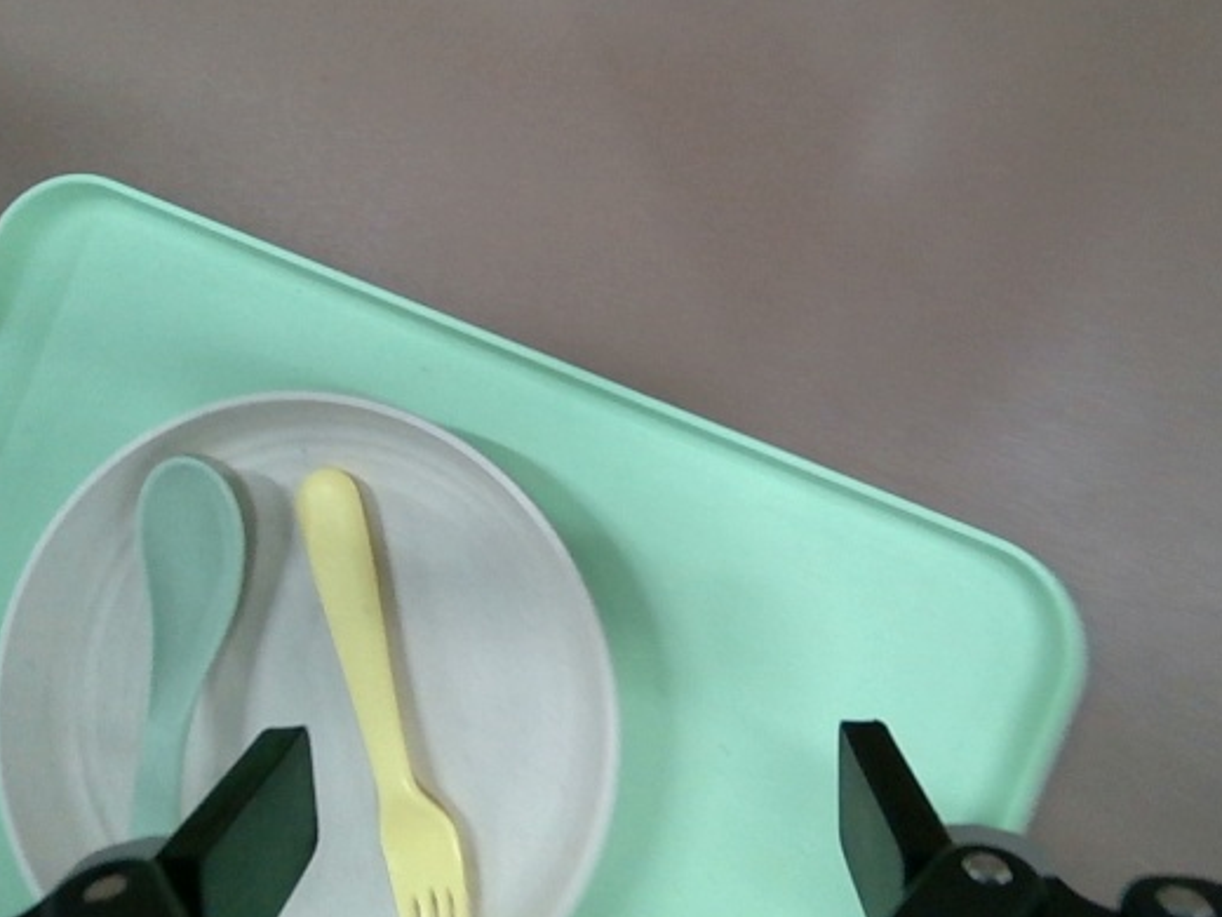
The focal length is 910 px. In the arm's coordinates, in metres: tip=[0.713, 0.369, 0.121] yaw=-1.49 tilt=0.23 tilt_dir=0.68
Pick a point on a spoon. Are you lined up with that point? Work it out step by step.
Spoon: pixel (191, 525)
Going straight down, the gripper lands at: (652, 634)
Gap right in the picture ~ -0.141 m
Gap up in the picture ~ 0.036 m
Picture right, in the arm's axes = (cos(yaw), sin(yaw)) = (cos(-1.49), sin(-1.49)) = (0.081, -0.997)
Picture up, in the arm's axes = (-sin(yaw), cos(yaw)) = (0.997, 0.081)
Move = gap right * picture right + gap up * picture up = -0.141 * (0.081, -0.997) + 0.036 * (0.997, 0.081) = (0.024, 0.143) m
Goal = tip + move = (0.713, 0.369) + (0.024, 0.143) = (0.737, 0.512) m
Distance to move = sqrt(0.024**2 + 0.143**2) = 0.145 m
Lined up (within 0.02 m)? 0.145 >= 0.02, so no
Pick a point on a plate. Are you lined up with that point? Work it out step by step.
Plate: pixel (504, 666)
Going straight down, the gripper lands at: (652, 634)
Gap right in the picture ~ -0.047 m
Gap up in the picture ~ -0.009 m
Picture right, in the arm's axes = (cos(yaw), sin(yaw)) = (cos(-1.49), sin(-1.49)) = (0.081, -0.997)
Picture up, in the arm's axes = (-sin(yaw), cos(yaw)) = (0.997, 0.081)
Move = gap right * picture right + gap up * picture up = -0.047 * (0.081, -0.997) + (-0.009) * (0.997, 0.081) = (-0.013, 0.046) m
Goal = tip + move = (0.713, 0.369) + (-0.013, 0.046) = (0.700, 0.415) m
Distance to move = sqrt((-0.013)**2 + 0.046**2) = 0.048 m
Lined up (within 0.02 m)? 0.048 >= 0.02, so no
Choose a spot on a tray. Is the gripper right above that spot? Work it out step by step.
Tray: pixel (781, 598)
Going straight down, the gripper lands at: (652, 634)
Gap right in the picture ~ 0.039 m
Gap up in the picture ~ 0.011 m
Picture right, in the arm's axes = (cos(yaw), sin(yaw)) = (cos(-1.49), sin(-1.49)) = (0.081, -0.997)
Picture up, in the arm's axes = (-sin(yaw), cos(yaw)) = (0.997, 0.081)
Move = gap right * picture right + gap up * picture up = 0.039 * (0.081, -0.997) + 0.011 * (0.997, 0.081) = (0.014, -0.038) m
Goal = tip + move = (0.713, 0.369) + (0.014, -0.038) = (0.727, 0.331) m
Distance to move = sqrt(0.014**2 + (-0.038)**2) = 0.040 m
Lined up (within 0.02 m)? 0.040 >= 0.02, so no
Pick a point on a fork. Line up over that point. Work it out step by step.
Fork: pixel (421, 838)
Going straight down, the gripper lands at: (652, 634)
Gap right in the picture ~ -0.072 m
Gap up in the picture ~ -0.060 m
Picture right, in the arm's axes = (cos(yaw), sin(yaw)) = (cos(-1.49), sin(-1.49)) = (0.081, -0.997)
Picture up, in the arm's axes = (-sin(yaw), cos(yaw)) = (0.997, 0.081)
Move = gap right * picture right + gap up * picture up = -0.072 * (0.081, -0.997) + (-0.060) * (0.997, 0.081) = (-0.066, 0.067) m
Goal = tip + move = (0.713, 0.369) + (-0.066, 0.067) = (0.647, 0.436) m
Distance to move = sqrt((-0.066)**2 + 0.067**2) = 0.094 m
Lined up before the move (within 0.02 m)? 0.094 >= 0.02, so no
